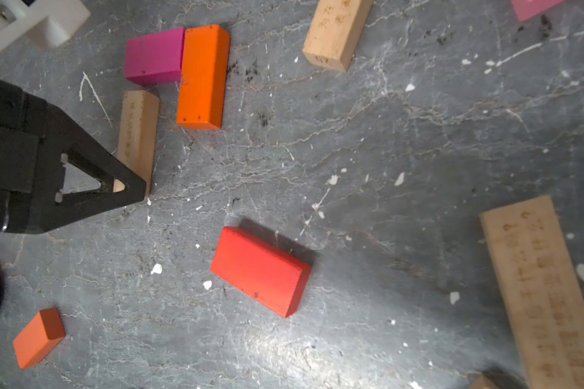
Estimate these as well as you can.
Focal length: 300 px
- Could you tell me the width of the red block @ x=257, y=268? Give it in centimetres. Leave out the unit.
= 3.2
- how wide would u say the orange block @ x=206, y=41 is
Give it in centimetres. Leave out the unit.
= 3.1
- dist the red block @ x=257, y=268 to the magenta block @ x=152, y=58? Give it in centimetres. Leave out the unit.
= 16.5
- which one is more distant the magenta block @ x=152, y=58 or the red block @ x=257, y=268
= magenta block
